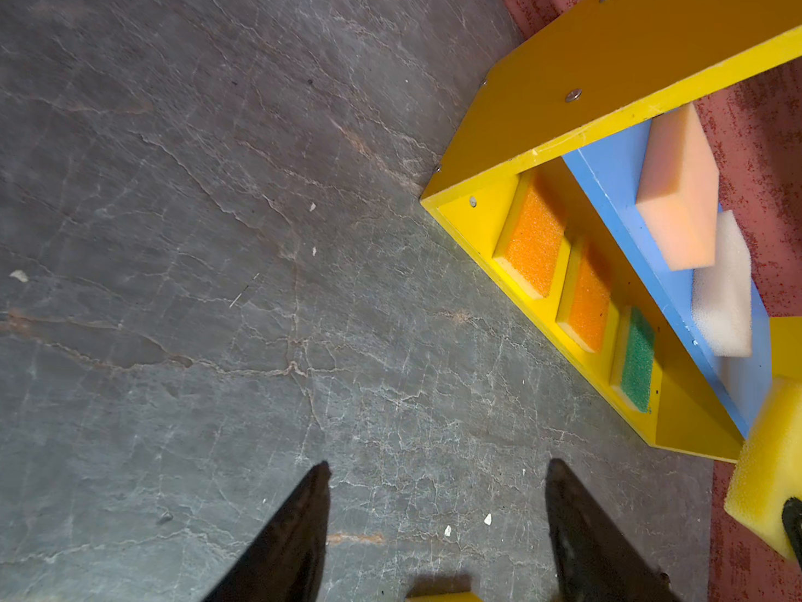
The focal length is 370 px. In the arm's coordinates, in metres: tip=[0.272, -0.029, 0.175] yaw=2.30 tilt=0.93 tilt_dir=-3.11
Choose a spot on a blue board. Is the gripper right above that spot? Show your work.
Blue board: at (604, 166)
Spot straight below the gripper: (248, 408)
Offset right in the picture ≈ 0.162 m
Offset up in the picture ≈ 0.139 m
Picture right, in the arm's axes = (cos(yaw), sin(yaw)) = (cos(2.30), sin(2.30)) = (-0.666, 0.746)
Picture up, in the arm's axes = (-sin(yaw), cos(yaw)) = (-0.746, -0.666)
Move = offset right × picture right + offset up × picture up = 0.162 × (-0.666, 0.746) + 0.139 × (-0.746, -0.666) = (-0.212, 0.028) m
New position = tip + move = (0.272, -0.029) + (-0.212, 0.028) = (0.060, -0.001) m
Distance to move = √((-0.212)² + 0.028²) = 0.214 m
Lined up (within 0.02 m)? 0.214 ≥ 0.02, so no
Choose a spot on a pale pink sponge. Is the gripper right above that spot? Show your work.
Pale pink sponge: at (721, 299)
Spot straight below the gripper: (248, 408)
Offset right in the picture ≈ 0.309 m
Offset up in the picture ≈ 0.068 m
Picture right, in the arm's axes = (cos(yaw), sin(yaw)) = (cos(2.30), sin(2.30)) = (-0.666, 0.746)
Picture up, in the arm's axes = (-sin(yaw), cos(yaw)) = (-0.746, -0.666)
Move = offset right × picture right + offset up × picture up = 0.309 × (-0.666, 0.746) + 0.068 × (-0.746, -0.666) = (-0.257, 0.185) m
New position = tip + move = (0.272, -0.029) + (-0.257, 0.185) = (0.015, 0.156) m
Distance to move = √((-0.257)² + 0.185²) = 0.317 m
Lined up (within 0.02 m)? 0.317 ≥ 0.02, so no
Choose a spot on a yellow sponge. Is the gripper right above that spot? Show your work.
Yellow sponge: at (798, 447)
Spot straight below the gripper: (248, 408)
Offset right in the picture ≈ 0.329 m
Offset up in the picture ≈ -0.038 m
Picture right, in the arm's axes = (cos(yaw), sin(yaw)) = (cos(2.30), sin(2.30)) = (-0.666, 0.746)
Picture up, in the arm's axes = (-sin(yaw), cos(yaw)) = (-0.746, -0.666)
Move = offset right × picture right + offset up × picture up = 0.329 × (-0.666, 0.746) + (-0.038) × (-0.746, -0.666) = (-0.191, 0.271) m
New position = tip + move = (0.272, -0.029) + (-0.191, 0.271) = (0.081, 0.242) m
Distance to move = √((-0.191)² + 0.271²) = 0.332 m
Lined up (within 0.02 m)? 0.332 ≥ 0.02, so no
